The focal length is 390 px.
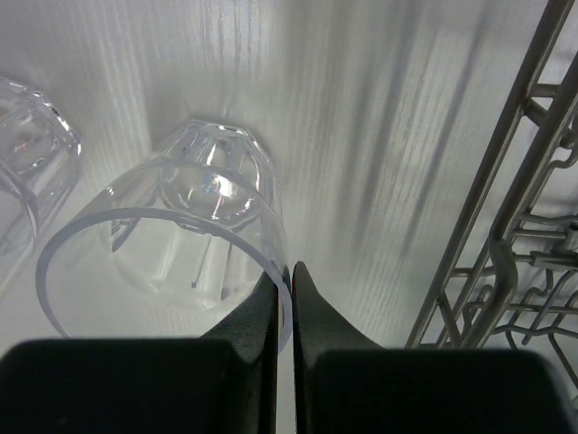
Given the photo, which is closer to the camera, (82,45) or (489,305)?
(489,305)

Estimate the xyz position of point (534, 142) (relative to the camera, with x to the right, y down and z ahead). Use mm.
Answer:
(64, -20, 101)

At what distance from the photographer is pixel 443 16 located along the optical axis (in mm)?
152

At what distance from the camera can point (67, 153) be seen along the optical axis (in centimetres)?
19.4

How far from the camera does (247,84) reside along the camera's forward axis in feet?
0.561

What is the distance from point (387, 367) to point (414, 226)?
0.191m

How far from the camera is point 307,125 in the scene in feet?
0.595

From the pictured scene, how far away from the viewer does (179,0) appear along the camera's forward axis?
0.499ft

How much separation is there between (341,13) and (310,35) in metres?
0.015

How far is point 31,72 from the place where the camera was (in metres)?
0.171

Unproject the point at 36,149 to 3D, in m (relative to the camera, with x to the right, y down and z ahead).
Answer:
(-0.127, -0.034, 0.193)

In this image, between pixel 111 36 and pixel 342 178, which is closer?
pixel 111 36

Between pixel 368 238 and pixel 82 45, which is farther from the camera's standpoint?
pixel 368 238

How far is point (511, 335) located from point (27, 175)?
310mm

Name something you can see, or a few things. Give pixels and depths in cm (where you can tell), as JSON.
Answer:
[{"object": "clear glass", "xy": [179, 236]}, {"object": "counter", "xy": [362, 102], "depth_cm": 17.4}]

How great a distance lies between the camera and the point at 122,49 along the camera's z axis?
164 millimetres

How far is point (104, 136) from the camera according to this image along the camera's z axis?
0.188 metres

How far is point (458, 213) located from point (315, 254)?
82 millimetres
